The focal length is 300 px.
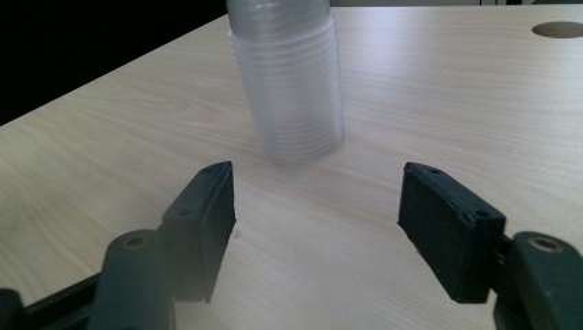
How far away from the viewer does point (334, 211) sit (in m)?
0.188

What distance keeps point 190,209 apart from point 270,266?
0.350ft

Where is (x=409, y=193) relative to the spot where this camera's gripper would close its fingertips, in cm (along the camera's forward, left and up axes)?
(-1.7, -2.9, -0.3)

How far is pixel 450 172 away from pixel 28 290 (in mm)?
275

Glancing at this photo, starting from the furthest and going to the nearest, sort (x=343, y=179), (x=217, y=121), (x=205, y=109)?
(x=205, y=109) > (x=217, y=121) > (x=343, y=179)

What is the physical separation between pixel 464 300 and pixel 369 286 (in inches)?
3.17

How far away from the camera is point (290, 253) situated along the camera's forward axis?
0.170 m

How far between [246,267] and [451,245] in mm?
121

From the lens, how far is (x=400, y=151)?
8.55 inches

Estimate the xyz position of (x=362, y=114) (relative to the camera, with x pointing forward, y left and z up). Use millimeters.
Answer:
(260, -62, 43)

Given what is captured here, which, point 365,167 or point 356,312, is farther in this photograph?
point 365,167

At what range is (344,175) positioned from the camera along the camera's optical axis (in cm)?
20.9

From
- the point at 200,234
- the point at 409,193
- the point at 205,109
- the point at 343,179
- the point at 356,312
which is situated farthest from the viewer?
the point at 205,109

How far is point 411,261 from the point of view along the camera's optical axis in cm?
15.4

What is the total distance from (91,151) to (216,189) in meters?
0.278

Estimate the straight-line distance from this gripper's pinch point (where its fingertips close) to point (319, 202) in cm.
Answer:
8.5

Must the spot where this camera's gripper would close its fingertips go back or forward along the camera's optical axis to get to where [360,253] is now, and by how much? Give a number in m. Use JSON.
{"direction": "forward", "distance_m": 0.050}

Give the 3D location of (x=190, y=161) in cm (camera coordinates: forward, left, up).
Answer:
(25.3, 8.5, 0.3)

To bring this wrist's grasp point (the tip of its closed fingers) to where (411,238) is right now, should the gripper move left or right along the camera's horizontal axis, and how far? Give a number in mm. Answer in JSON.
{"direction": "right", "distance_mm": 30}

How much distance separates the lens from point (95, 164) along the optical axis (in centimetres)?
27.7

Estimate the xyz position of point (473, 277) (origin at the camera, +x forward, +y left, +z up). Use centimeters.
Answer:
(7.0, -4.3, -2.7)

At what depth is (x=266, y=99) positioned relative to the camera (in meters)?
0.198

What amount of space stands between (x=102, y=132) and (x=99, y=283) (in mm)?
322

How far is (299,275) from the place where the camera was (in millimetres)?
159

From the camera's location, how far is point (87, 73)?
608 millimetres

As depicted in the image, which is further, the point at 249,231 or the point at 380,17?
the point at 380,17

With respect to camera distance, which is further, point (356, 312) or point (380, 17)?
point (380, 17)
